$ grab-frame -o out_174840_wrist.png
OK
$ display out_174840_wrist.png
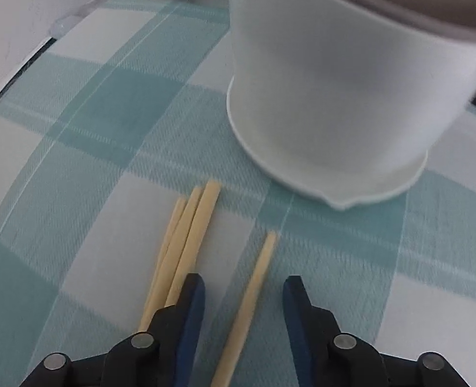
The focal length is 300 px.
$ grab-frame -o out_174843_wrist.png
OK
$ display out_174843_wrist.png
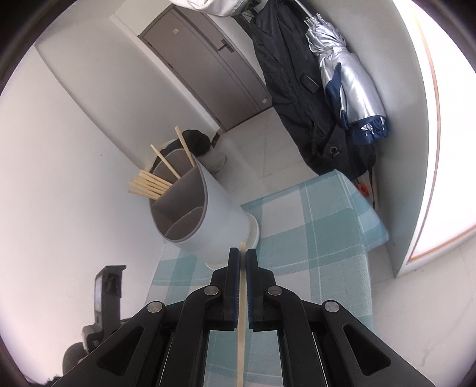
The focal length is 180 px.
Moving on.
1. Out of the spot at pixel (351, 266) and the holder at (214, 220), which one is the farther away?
The holder at (214, 220).
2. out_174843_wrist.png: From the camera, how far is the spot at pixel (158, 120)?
60.0 in.
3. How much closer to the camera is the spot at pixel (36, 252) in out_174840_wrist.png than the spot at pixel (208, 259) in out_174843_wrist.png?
5.0 in.
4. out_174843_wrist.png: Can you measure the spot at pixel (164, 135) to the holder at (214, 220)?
65.5 in.
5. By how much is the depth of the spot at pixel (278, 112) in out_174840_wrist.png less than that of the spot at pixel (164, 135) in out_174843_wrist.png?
56.8 in.
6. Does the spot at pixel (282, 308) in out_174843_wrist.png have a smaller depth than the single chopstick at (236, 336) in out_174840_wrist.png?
Yep.
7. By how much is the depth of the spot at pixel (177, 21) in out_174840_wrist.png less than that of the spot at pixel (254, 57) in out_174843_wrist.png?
55.4 in.
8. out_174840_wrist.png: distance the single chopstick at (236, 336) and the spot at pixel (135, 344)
2.2 in.
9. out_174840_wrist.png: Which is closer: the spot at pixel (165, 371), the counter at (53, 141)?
The spot at pixel (165, 371).
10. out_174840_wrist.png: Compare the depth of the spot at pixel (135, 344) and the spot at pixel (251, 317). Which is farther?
The spot at pixel (251, 317).
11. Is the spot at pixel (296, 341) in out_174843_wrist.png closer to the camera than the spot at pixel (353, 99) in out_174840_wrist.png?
Yep.
